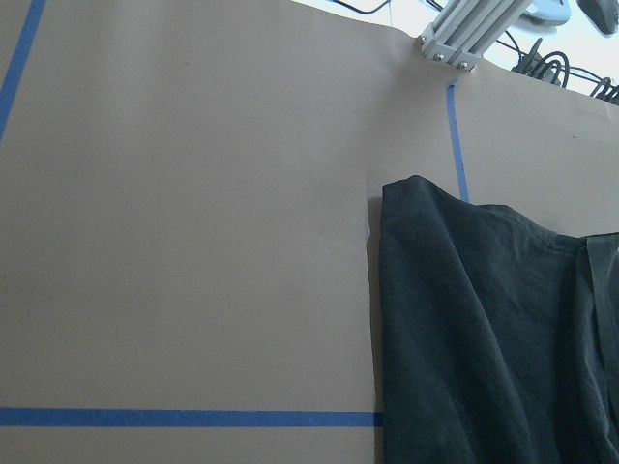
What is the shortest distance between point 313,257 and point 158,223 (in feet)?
0.398

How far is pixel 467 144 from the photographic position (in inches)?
18.83

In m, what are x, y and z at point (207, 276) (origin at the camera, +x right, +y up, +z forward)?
(-0.074, -0.031, 0.325)

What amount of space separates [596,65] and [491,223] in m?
0.623

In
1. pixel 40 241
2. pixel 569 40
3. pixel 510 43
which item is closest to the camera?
pixel 40 241

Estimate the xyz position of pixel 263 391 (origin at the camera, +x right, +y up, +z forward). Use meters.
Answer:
(-0.032, -0.107, 0.308)

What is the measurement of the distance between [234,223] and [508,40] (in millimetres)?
626

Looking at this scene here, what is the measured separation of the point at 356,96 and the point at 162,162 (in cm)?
20.5

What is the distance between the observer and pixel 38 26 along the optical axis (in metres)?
0.353

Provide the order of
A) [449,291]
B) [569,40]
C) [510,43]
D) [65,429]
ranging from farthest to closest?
[569,40] → [510,43] → [449,291] → [65,429]

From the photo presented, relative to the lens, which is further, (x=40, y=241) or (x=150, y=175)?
(x=150, y=175)

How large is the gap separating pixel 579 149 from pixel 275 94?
0.388 m

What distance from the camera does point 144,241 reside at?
1.046 feet

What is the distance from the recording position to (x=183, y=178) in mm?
347

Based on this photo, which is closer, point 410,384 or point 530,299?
point 410,384

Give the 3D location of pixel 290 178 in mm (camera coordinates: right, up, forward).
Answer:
(-16, 48, 382)

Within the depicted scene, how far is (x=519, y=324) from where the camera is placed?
0.410m

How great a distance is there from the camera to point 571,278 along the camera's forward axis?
45.5 cm

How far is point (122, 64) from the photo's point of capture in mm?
366

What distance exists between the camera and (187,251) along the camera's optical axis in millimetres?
327

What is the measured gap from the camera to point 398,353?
1.147 ft

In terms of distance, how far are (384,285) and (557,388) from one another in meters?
0.183

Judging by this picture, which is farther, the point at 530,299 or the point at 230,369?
the point at 530,299
